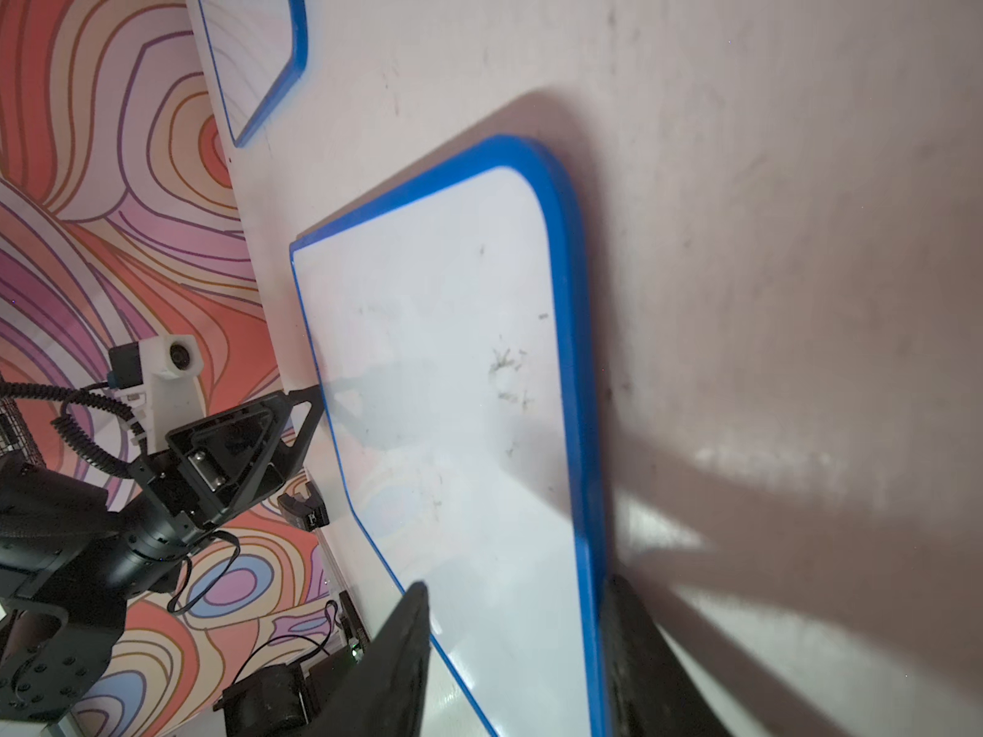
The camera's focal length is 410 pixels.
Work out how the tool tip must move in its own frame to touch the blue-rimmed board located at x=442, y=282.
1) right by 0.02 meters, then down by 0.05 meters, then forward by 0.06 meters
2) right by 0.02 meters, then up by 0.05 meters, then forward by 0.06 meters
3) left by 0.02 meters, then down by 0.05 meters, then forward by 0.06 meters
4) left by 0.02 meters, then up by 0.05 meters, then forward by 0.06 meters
4)

